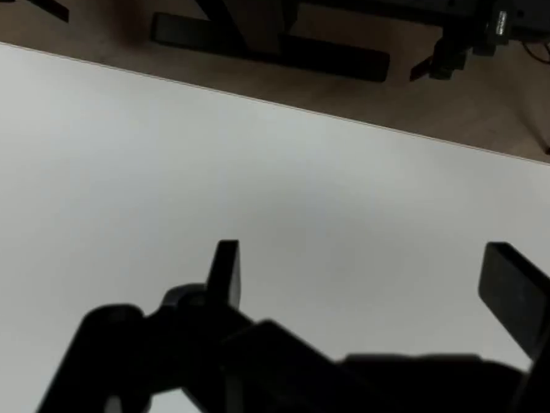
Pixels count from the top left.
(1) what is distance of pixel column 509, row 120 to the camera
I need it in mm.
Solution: I'd say 1319 mm.
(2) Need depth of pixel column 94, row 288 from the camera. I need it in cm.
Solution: Roughly 49.5 cm.
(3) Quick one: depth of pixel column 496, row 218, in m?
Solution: 0.464 m, roughly.
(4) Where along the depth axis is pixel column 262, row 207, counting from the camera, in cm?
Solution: 47.4 cm, roughly.
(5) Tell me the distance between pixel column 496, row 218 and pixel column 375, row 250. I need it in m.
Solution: It comes to 0.128 m.
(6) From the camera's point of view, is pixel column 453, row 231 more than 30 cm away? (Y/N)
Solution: Y
